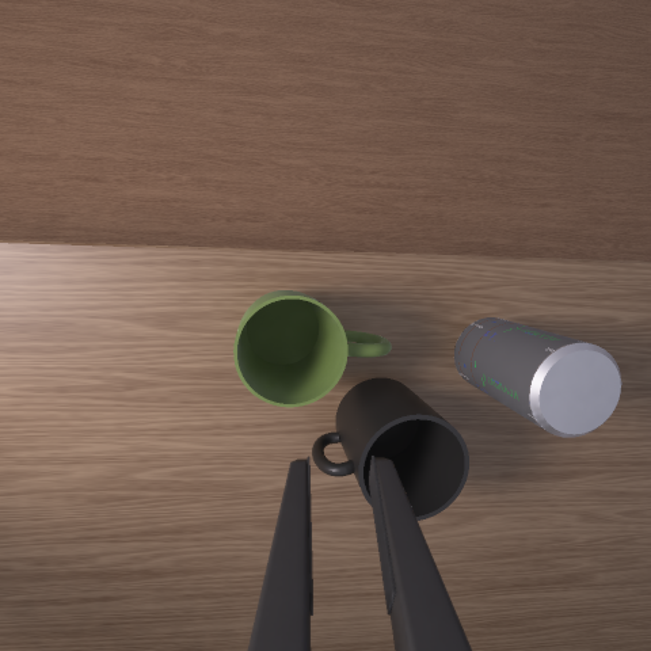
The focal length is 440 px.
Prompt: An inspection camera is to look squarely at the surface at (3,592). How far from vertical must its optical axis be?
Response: roughly 0 degrees

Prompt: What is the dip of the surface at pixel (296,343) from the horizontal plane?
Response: roughly 0 degrees

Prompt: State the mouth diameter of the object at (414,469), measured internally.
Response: roughly 3.0 inches

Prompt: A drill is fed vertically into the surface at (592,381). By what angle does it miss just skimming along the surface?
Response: roughly 90 degrees

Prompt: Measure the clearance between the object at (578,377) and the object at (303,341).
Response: roughly 3.1 inches

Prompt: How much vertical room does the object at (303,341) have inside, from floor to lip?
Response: roughly 3.5 inches

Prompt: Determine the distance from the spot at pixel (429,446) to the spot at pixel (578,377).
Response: roughly 5.4 inches

